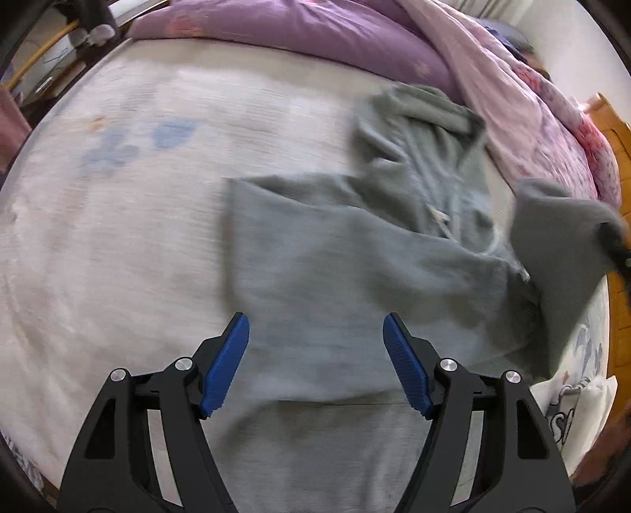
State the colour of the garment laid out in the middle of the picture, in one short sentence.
The garment is grey.
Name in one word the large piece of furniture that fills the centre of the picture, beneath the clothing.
Bed
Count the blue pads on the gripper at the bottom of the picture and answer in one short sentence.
There are two blue pads.
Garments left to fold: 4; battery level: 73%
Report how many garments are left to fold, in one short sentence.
There are 4 garments left to fold.
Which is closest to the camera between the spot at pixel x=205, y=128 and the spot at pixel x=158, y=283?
Between the spot at pixel x=205, y=128 and the spot at pixel x=158, y=283, the one closer to the camera is the spot at pixel x=158, y=283.
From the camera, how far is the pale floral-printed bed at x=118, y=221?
From the viewpoint of this photo, the pale floral-printed bed at x=118, y=221 is 18.0 centimeters away.
